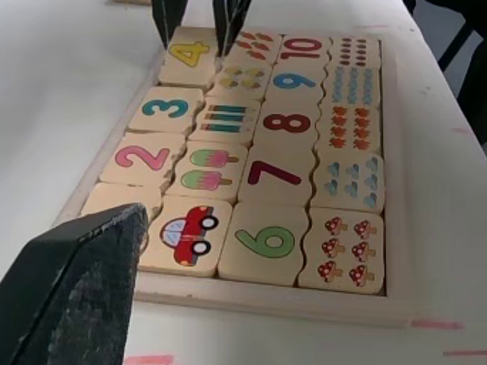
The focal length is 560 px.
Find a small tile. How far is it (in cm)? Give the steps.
Pixel: (348, 177)
Edge pixels: (313, 176), (384, 184)
Span in pixels = √((384 - 313)² + (184 - 176)²) = 71 px
Actual span ≈ 2.8 cm
Distance = focal length × actual span / span in pixels = 560 × 2.8 / 71 = 22.1 cm
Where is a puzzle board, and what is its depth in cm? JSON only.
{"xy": [249, 258], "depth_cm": 19.1}
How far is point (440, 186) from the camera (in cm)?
23.1
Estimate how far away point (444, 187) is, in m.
0.231
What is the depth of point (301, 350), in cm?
16.9
